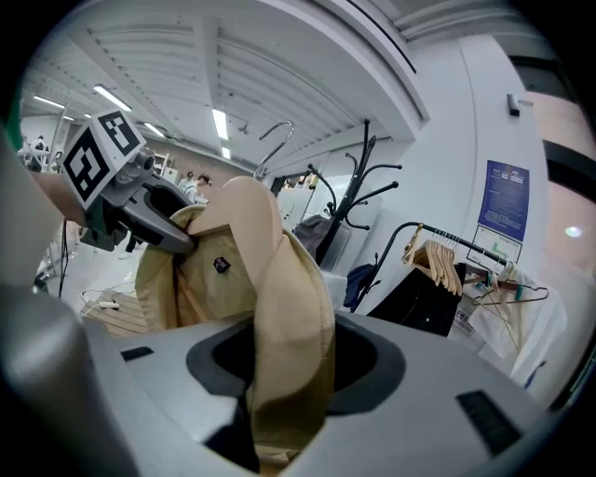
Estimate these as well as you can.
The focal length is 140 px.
[request] What depth does the camera see pixel (177, 173) at? Answer in a sentence.
[reply] It's 360 cm away.
[request] If I'm looking through this camera, how far away is pixel (205, 132)? Tell me briefly.
[reply] 277 cm from the camera.
[request] Find the real distance, not the image one, between pixel (371, 258) and pixel (400, 133). Answer in a sentence.
[reply] It's about 114 cm.
[request] How far back from the lens is pixel (270, 205)? Tell me briefly.
[reply] Around 11 cm.
[request] Between pixel (371, 258) and pixel (186, 139), which is at greater depth? Answer in a sentence.
[reply] Pixel (186, 139) sits farther back.
[request] Check which of pixel (309, 108) and pixel (400, 133) is farther from the camera. Answer in a sentence.
[reply] I'd go with pixel (309, 108).
